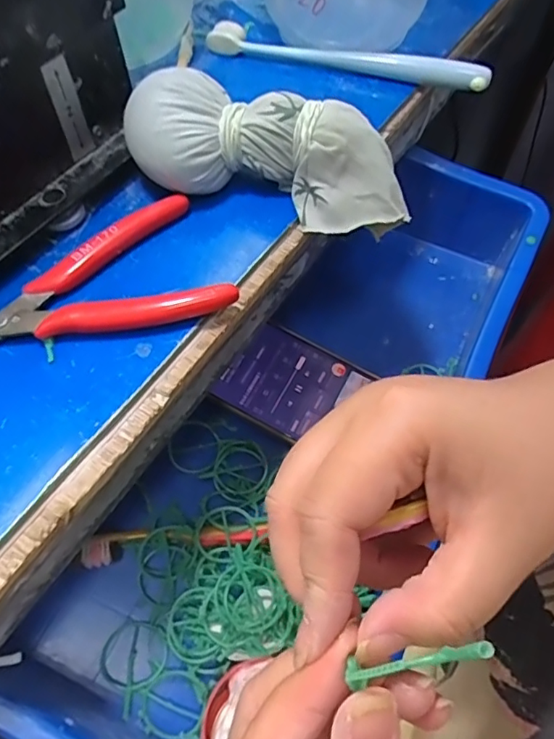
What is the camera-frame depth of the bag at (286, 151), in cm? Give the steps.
Edges: (122, 125), (401, 188)
Real size parallel to the image plane ≈ 14.7 cm
Size in the image = √((401 − 122)² + (188 − 125)²) = 286 px
Focal length ≈ 540 px
Depth = focal length × real size / size in the image = 540 × 14.7 / 286 = 27.8 cm
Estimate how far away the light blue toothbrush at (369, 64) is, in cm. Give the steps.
Edges: (207, 35), (489, 84)
Real size parallel to the image plane ≈ 18.3 cm
Size in the image = √((489 − 207)² + (84 − 35)²) = 286 px
Depth = focal length × real size / size in the image = 540 × 18.3 / 286 = 34.6 cm
